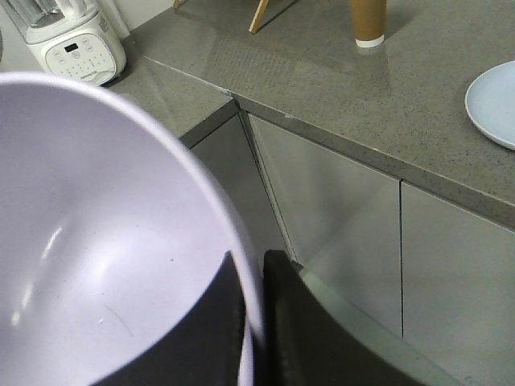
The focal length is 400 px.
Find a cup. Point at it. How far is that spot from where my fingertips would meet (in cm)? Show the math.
Where the fingertips would meet: at (259, 277), depth ≈ 12.0 cm
Cup: at (368, 12), depth ≈ 79.4 cm
Ahead = object depth − fingertip depth = 79.4 − 12.0 = 67.4 cm
Right of the fingertips ≈ 21.6 cm
Down from the fingertips ≈ -36.0 cm
Distance = √(ahead² + right² + down²) = √(67.4² + 21.6² + (-36.0)²) = 79.4 cm
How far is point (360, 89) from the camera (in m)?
0.759
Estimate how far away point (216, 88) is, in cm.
91.6
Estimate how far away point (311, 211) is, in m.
0.990
